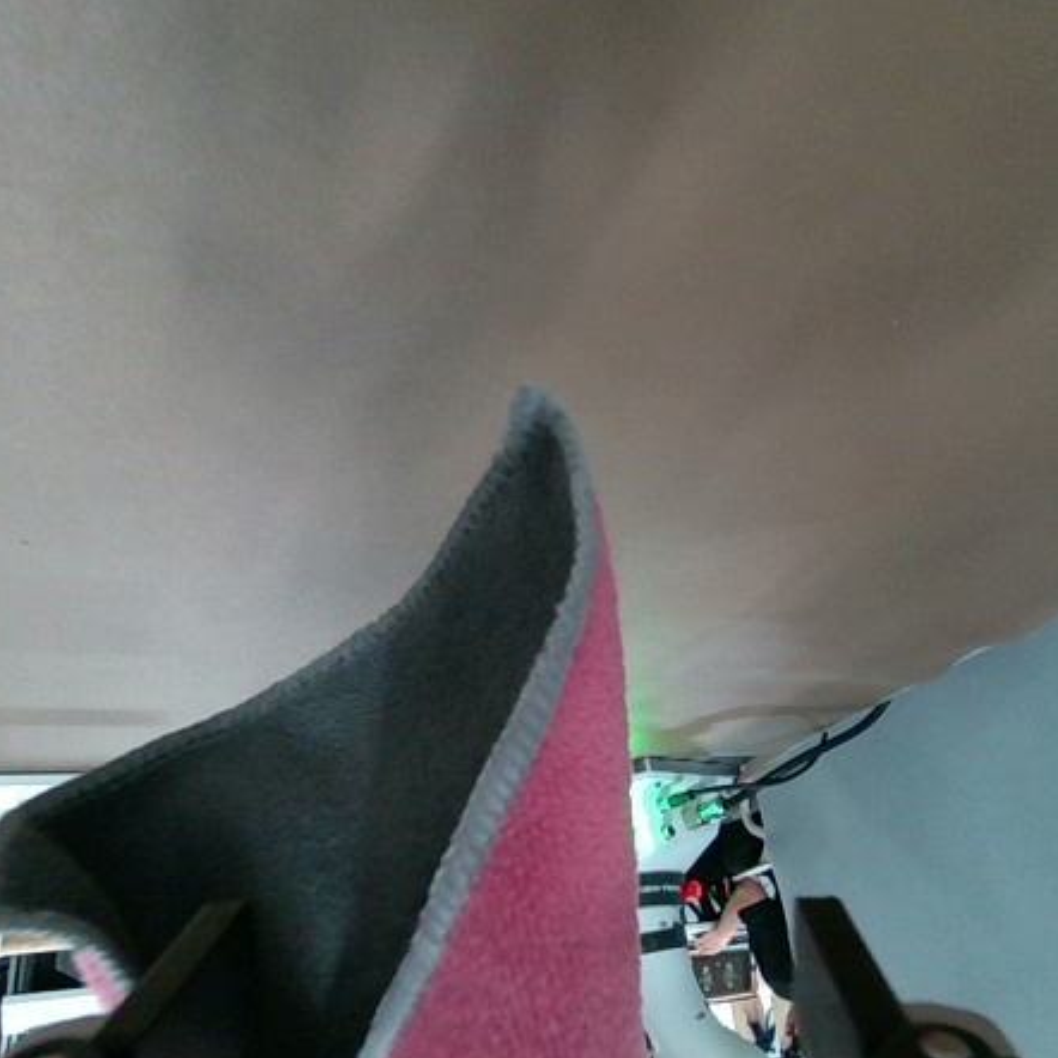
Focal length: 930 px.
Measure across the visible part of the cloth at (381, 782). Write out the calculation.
True size ~ 11.6 cm
Endpoints: (19, 807), (628, 766)
Size in pixels = sqrt((628 - 19)**2 + (807 - 766)**2) = 610 px
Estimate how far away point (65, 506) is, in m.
0.452
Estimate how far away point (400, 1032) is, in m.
0.146
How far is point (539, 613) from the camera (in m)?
0.176
